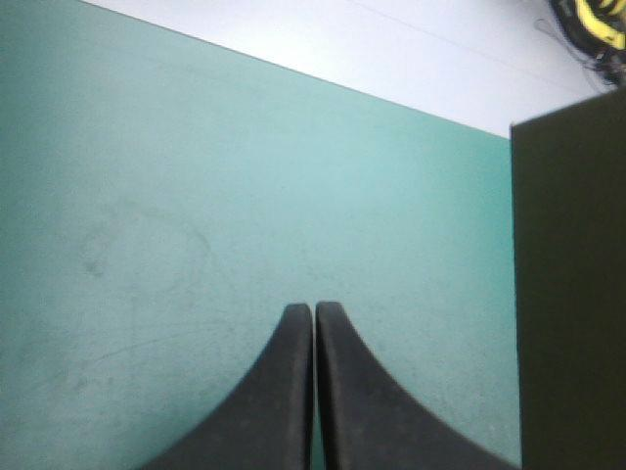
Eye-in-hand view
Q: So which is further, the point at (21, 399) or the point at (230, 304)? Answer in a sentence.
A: In terms of distance to the camera, between the point at (21, 399) and the point at (230, 304) the larger belongs to the point at (230, 304).
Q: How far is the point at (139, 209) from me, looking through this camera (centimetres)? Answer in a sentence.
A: Measured from the camera, the point at (139, 209) is 39.6 cm away.
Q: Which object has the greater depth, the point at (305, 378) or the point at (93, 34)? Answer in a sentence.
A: Looking at the point at (305, 378) and the point at (93, 34), the one further back is the point at (93, 34).
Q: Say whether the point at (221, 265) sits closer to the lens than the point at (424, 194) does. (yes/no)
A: Yes
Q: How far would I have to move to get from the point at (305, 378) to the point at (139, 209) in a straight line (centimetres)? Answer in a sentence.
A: As the crow flies, the point at (305, 378) to the point at (139, 209) is 34.1 cm.
